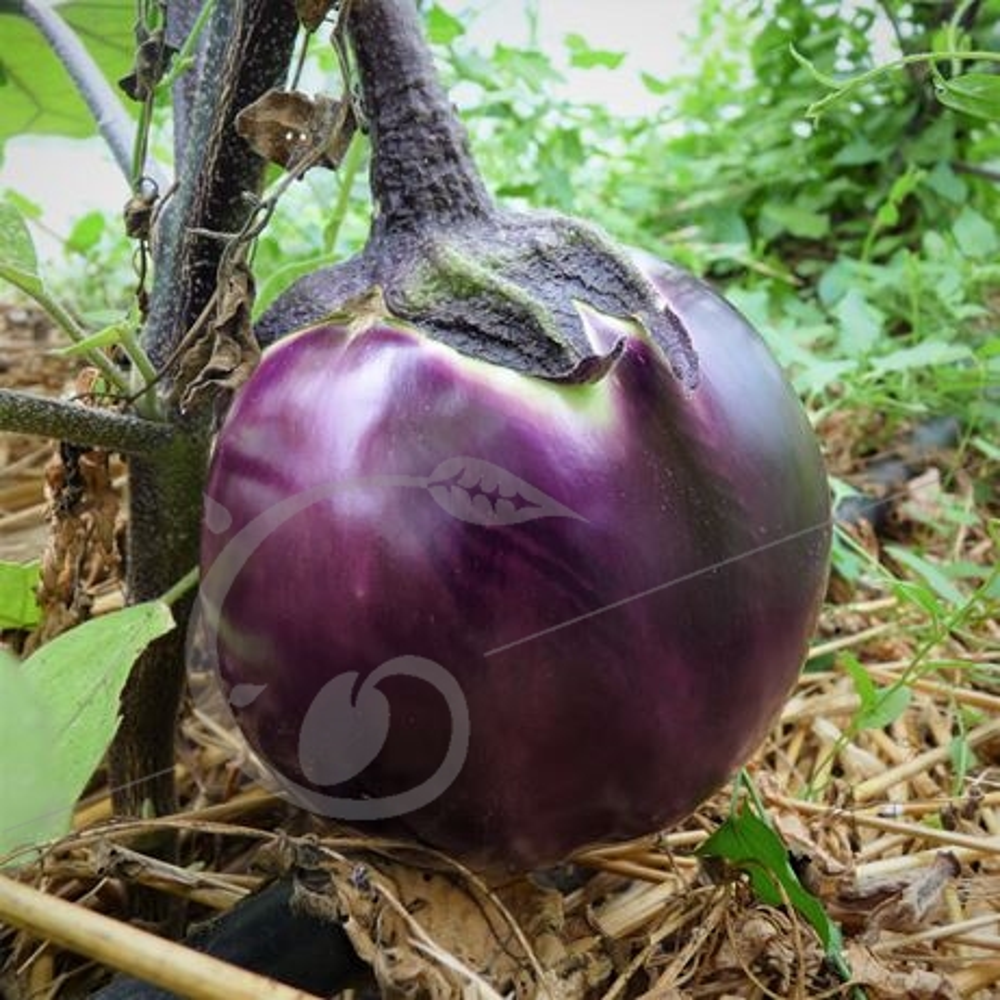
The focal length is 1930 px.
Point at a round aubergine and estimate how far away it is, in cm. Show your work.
Position in the image: (515, 578)
Edges: (207, 612), (827, 534)
Size in pixels = √((827 − 207)² + (612 − 534)²) = 625 px
Physical size ≈ 11.3 cm
Distance = focal length × physical size / size in pixels = 1930 × 11.3 / 625 = 34.9 cm
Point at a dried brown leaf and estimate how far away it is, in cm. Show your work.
Position in the image: (222, 345)
Edges: (196, 408), (248, 270)
Size in pixels = √((248 − 196)² + (408 − 270)²) = 147 px
Physical size ≈ 2.9 cm
Distance = focal length × physical size / size in pixels = 1930 × 2.9 / 147 = 38.1 cm
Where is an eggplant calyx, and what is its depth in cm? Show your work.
Position in the image: (523, 296)
Edges: (372, 261), (684, 330)
Size in pixels = √((684 − 372)² + (330 − 261)²) = 320 px
Physical size ≈ 6.1 cm
Distance = focal length × physical size / size in pixels = 1930 × 6.1 / 320 = 36.8 cm
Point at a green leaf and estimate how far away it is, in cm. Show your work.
Position in the image: (771, 870)
Edges: (723, 825), (840, 953)
Size in pixels = √((840 − 723)² + (953 − 825)²) = 173 px
Physical size ≈ 3.5 cm
Distance = focal length × physical size / size in pixels = 1930 × 3.5 / 173 = 39.0 cm
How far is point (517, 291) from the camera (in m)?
0.361
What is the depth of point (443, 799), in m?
0.357
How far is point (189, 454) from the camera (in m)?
0.416
